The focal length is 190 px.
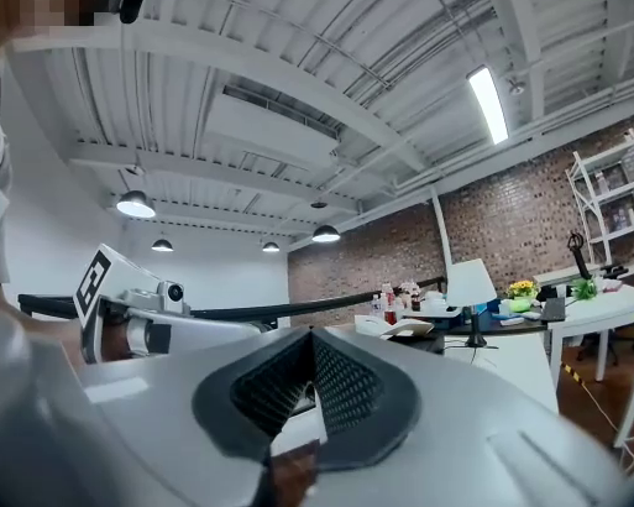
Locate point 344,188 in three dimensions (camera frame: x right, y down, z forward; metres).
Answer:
(0.580, -1.370, 3.784)

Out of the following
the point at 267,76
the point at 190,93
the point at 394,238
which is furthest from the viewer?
the point at 394,238

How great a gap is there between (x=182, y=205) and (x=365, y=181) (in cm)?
412.6

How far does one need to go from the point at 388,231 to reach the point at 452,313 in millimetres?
3085

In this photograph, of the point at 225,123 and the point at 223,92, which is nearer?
the point at 223,92

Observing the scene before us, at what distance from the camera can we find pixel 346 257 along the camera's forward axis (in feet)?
15.69

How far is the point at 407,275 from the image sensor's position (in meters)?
3.43

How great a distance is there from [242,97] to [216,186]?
2307 millimetres

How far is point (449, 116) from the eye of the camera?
5.934 ft

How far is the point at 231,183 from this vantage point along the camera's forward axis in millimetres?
2699

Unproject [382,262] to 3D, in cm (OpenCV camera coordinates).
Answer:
(140.9, 21.3, 392.6)

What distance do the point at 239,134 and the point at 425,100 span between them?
2218mm

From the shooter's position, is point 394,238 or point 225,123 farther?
point 394,238

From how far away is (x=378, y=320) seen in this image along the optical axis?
99.7 centimetres

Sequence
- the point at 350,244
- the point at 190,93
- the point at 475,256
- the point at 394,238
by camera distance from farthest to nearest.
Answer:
the point at 350,244, the point at 394,238, the point at 475,256, the point at 190,93

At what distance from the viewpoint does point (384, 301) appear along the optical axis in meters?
1.44

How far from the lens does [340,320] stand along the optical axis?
4.77 meters

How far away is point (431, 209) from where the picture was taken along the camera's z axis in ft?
9.98

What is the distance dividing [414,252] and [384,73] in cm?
291.7

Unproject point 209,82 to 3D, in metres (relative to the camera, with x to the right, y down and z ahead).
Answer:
(-1.068, -1.660, 1.240)

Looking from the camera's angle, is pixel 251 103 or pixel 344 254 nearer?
pixel 251 103

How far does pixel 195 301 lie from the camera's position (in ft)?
14.66

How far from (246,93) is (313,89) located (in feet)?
2.13
